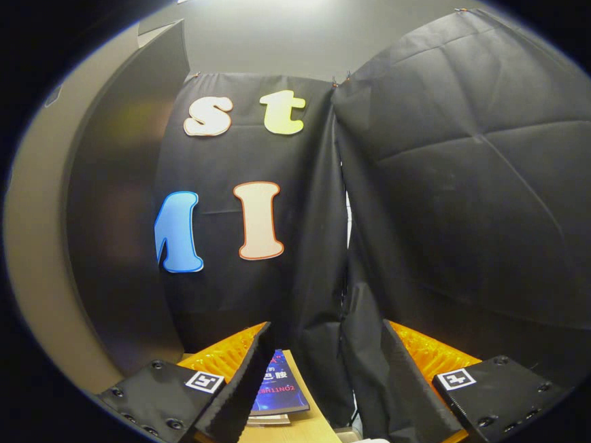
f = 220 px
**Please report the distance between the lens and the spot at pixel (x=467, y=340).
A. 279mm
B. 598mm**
A.

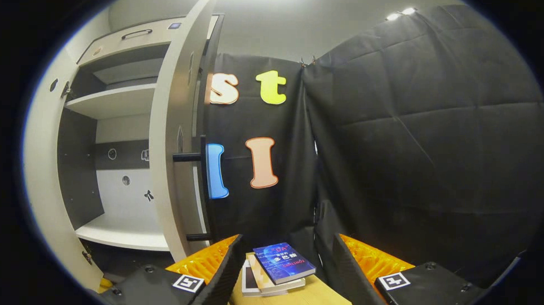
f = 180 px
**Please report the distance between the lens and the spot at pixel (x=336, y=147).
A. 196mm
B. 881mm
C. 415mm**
B.

